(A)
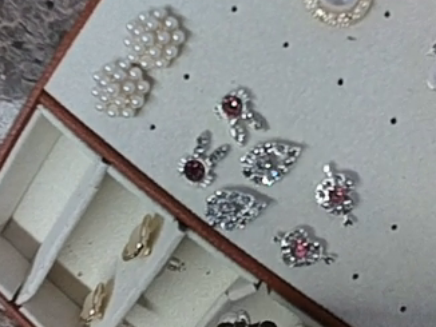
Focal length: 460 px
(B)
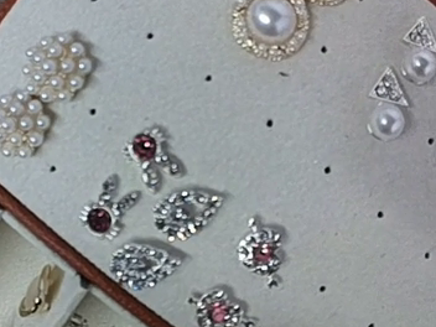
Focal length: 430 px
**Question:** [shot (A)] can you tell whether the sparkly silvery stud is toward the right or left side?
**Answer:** Right

